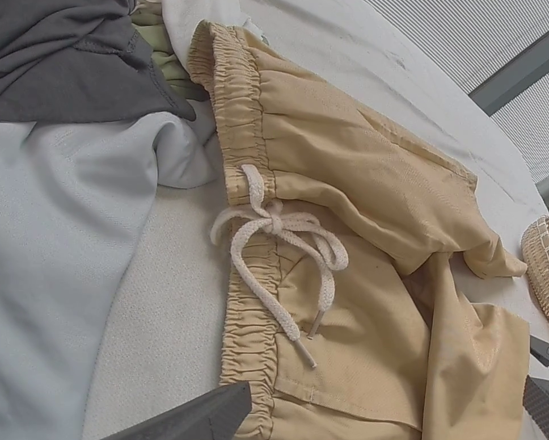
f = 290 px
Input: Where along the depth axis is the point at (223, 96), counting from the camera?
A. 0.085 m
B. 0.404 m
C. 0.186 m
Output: C
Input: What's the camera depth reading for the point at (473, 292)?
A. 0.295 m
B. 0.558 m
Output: A
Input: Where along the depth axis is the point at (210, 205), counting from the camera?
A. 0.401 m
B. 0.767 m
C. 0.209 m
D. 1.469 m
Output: C
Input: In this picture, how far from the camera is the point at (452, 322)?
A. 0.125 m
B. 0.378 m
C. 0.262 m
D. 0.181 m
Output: D
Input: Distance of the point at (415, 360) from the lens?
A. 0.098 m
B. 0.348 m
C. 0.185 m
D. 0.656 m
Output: C
